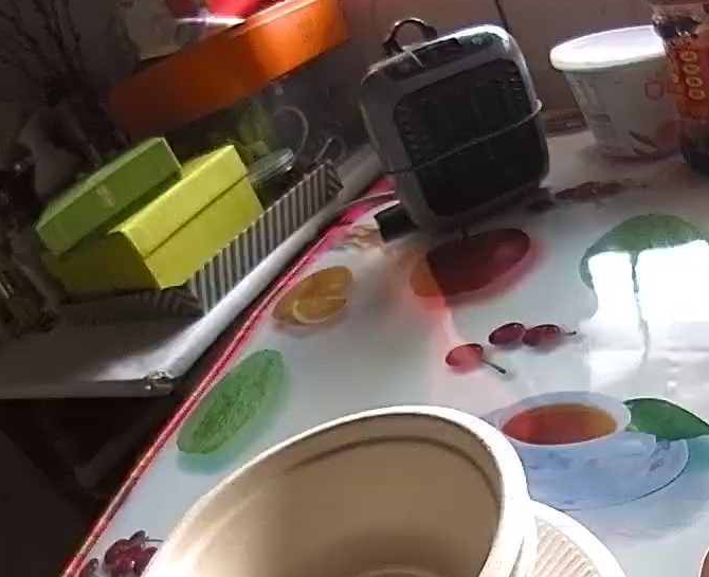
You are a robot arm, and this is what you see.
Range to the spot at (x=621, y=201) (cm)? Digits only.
41.4
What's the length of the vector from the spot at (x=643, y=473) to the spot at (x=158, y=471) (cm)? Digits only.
28.6
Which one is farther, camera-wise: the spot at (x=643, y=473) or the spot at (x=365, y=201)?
spot at (x=365, y=201)
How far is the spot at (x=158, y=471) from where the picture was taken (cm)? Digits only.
38.2
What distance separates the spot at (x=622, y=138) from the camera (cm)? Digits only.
46.2
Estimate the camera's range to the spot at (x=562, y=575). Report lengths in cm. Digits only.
17.5
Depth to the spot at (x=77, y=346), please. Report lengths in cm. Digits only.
71.6
